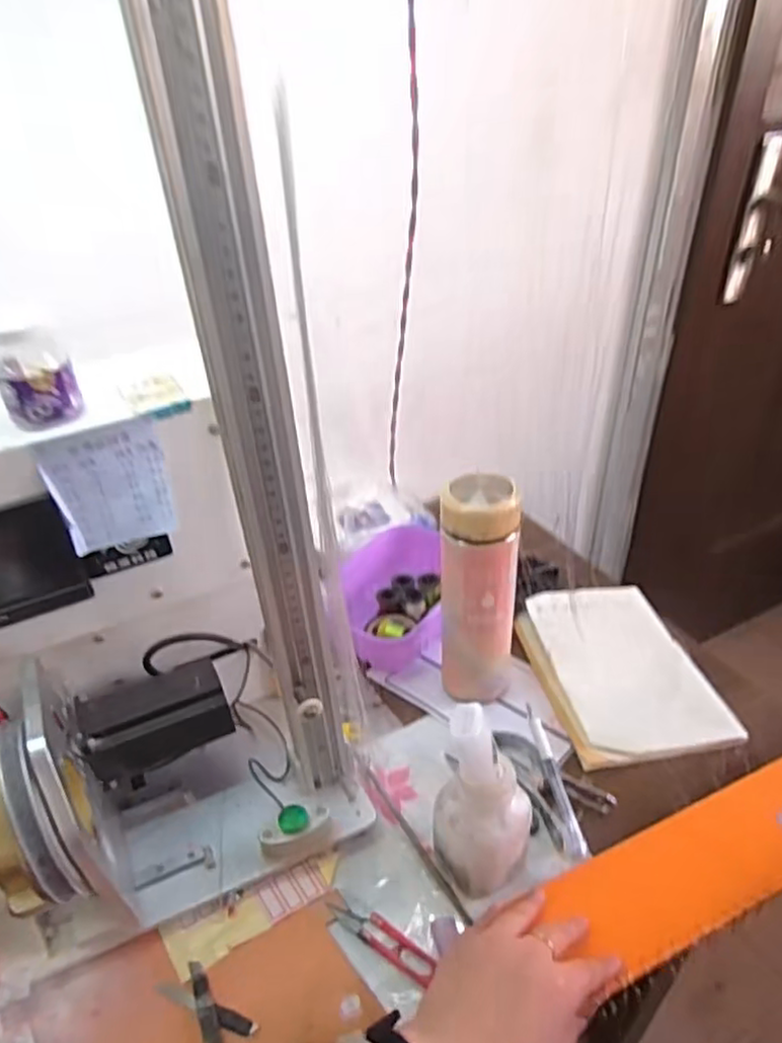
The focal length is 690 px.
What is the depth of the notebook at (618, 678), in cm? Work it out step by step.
Edges: (527, 601), (746, 741)
Actual span: about 25.6 cm
Span in pixels = sqrt((746 - 527)^2 + (741 - 601)^2) = 260 px
Depth = focal length * actual span / span in pixels = 690 * 25.6 / 260 = 67.9 cm
